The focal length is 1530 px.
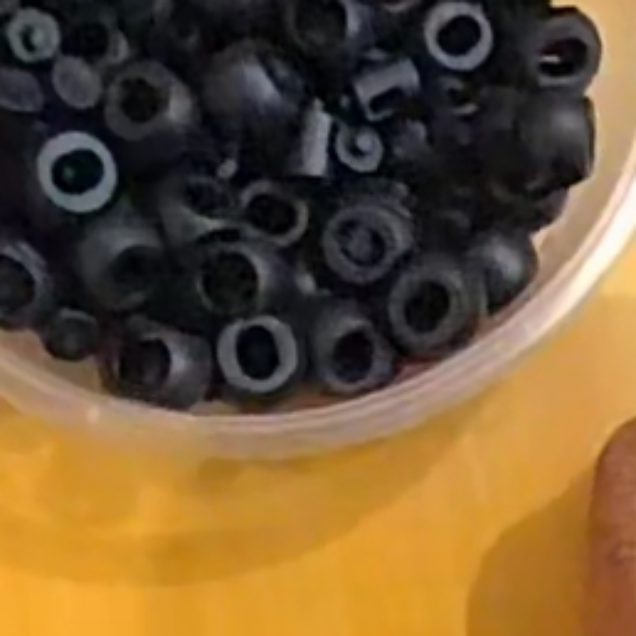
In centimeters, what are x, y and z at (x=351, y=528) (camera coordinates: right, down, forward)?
(0.6, 4.1, 29.4)

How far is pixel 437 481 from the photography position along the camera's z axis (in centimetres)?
29.4

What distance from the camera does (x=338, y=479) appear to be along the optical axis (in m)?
0.30

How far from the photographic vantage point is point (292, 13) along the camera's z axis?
27.5cm

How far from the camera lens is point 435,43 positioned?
0.28 metres

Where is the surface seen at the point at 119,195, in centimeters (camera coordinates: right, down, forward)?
(-3.3, -2.1, 26.6)

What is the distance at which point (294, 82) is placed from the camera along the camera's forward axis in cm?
27.5

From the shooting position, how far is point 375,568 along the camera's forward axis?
292mm

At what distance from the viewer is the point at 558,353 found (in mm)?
298

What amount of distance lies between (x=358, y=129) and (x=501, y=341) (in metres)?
0.05

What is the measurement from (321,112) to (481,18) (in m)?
0.04

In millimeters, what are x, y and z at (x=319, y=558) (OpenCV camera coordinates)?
(0, 46, 293)

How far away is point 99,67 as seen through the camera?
0.27 metres

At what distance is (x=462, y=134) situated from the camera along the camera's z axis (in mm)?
279

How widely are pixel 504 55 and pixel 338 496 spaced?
0.295ft
